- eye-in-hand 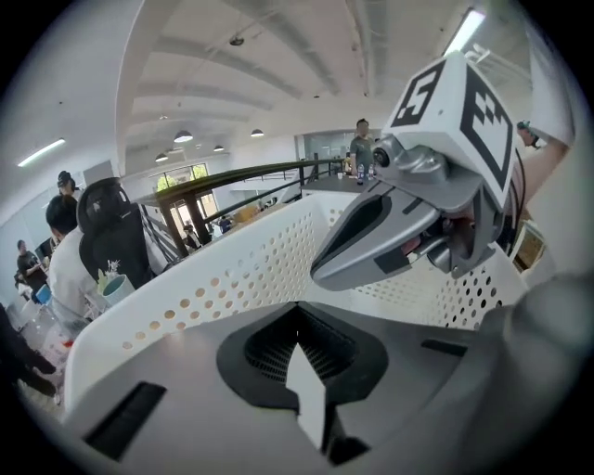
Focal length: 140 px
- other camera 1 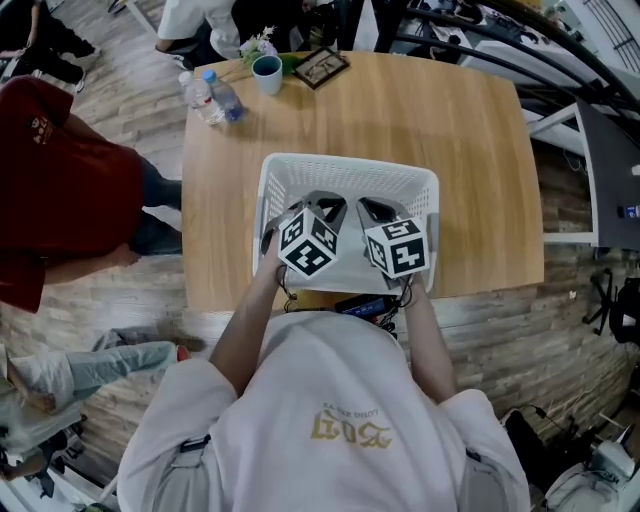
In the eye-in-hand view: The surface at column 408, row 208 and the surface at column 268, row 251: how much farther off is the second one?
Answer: ~112mm
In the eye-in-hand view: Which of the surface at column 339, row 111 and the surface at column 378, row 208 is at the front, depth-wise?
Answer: the surface at column 378, row 208
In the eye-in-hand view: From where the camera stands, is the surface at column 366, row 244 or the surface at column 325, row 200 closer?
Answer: the surface at column 366, row 244
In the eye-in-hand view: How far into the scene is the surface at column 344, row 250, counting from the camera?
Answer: ~100mm
